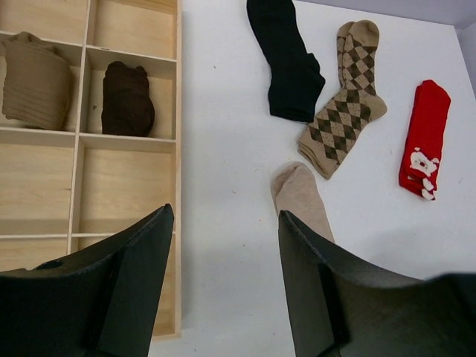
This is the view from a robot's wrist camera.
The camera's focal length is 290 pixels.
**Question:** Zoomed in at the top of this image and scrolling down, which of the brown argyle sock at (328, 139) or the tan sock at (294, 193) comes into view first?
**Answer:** The brown argyle sock

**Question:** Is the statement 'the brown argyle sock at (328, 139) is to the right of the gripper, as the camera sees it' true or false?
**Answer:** True

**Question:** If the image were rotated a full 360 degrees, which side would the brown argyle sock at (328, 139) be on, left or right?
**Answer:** Right

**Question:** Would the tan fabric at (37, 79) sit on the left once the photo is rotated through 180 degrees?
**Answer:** No

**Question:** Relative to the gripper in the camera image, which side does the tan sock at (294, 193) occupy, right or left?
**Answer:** Right

